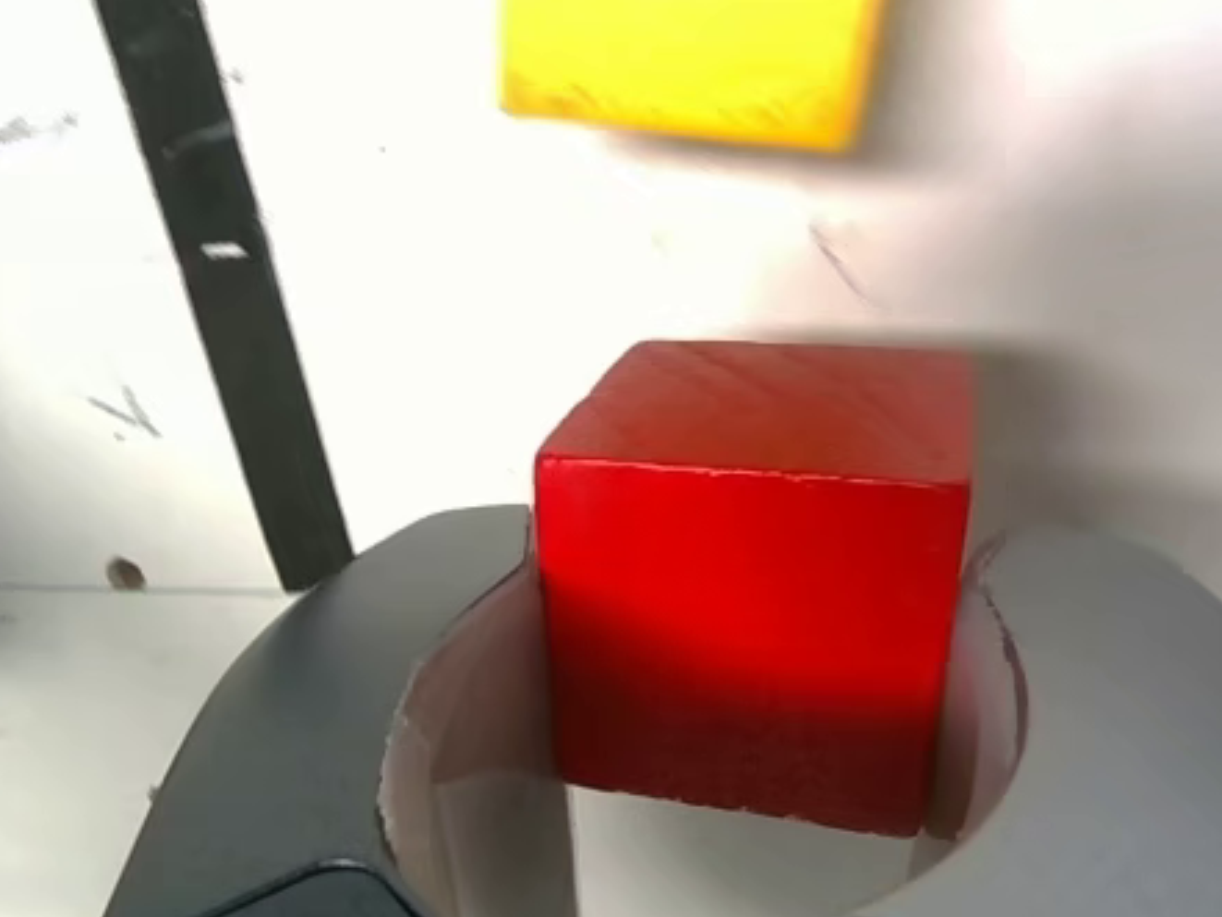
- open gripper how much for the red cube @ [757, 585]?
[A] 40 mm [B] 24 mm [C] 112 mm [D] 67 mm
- A
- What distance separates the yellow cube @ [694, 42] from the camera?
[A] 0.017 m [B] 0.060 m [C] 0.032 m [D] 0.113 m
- D
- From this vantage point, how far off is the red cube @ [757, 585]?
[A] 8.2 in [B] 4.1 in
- B
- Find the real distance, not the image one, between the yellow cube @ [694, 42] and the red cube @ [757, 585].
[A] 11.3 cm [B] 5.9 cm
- B
